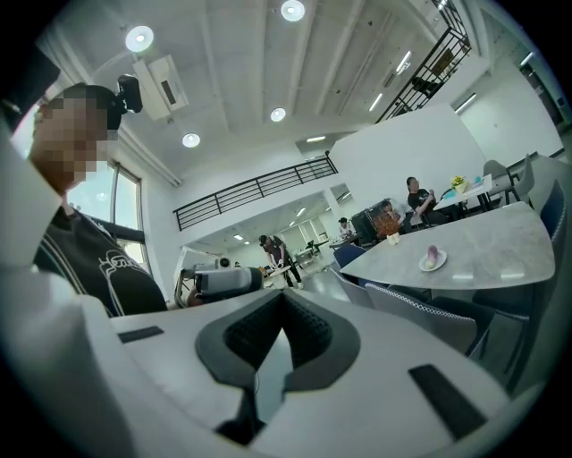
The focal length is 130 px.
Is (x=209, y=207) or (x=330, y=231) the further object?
(x=330, y=231)

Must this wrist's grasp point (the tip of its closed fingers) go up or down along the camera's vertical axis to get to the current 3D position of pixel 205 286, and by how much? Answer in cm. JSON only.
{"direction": "down", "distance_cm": 3.4}

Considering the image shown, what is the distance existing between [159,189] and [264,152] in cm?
402.3

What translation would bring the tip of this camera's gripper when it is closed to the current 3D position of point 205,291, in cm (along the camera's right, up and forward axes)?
(-10.3, -4.0, 5.6)

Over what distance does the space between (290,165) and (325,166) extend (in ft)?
4.853

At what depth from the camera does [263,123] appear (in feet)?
16.977

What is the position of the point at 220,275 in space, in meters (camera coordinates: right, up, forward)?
(-0.088, -0.070, 0.171)

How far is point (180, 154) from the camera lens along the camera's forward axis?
14.108 feet

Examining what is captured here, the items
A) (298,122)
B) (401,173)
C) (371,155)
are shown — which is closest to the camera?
(401,173)

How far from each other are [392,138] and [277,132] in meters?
4.445

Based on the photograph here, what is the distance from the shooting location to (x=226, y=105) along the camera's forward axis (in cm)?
370.0

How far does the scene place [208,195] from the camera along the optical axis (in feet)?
14.327

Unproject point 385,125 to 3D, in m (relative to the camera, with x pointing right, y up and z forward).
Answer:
(2.560, 2.494, 2.451)

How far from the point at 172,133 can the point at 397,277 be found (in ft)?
20.677

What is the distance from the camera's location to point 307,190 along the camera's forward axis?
15.686ft

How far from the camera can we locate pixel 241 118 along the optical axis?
4.519 metres

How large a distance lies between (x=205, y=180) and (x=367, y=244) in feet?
20.202

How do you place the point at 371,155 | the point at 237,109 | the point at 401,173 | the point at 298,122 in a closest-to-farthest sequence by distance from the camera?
the point at 401,173 < the point at 371,155 < the point at 237,109 < the point at 298,122

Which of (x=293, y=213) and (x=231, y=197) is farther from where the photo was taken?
(x=293, y=213)

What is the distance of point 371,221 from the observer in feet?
12.036

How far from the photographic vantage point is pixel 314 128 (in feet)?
17.873

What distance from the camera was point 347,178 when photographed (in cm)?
472.3

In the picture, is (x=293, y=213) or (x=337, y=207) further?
(x=293, y=213)

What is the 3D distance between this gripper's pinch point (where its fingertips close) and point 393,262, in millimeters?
869

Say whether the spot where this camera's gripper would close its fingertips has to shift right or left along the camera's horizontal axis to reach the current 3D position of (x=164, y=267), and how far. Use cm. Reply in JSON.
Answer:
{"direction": "left", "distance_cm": 314.7}

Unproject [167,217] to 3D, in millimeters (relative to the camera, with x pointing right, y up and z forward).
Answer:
(-3771, 228, 3589)

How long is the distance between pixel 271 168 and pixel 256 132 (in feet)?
6.379
